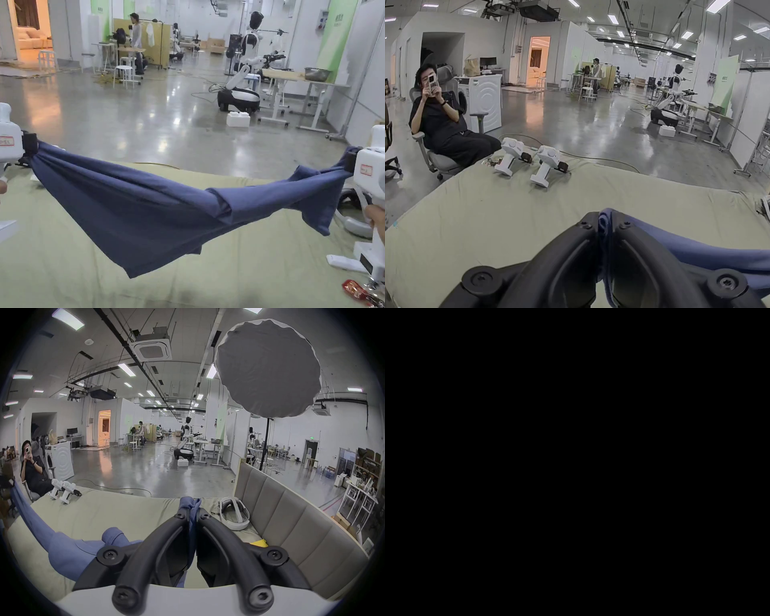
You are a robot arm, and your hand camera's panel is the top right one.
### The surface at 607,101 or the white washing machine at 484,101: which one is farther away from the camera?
the surface at 607,101

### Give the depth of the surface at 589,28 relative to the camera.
about 612.3 centimeters

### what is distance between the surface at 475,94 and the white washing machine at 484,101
about 19.6 centimeters

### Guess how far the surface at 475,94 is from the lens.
about 190.0 centimeters

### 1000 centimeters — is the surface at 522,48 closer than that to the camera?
yes

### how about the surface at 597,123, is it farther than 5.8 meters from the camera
no

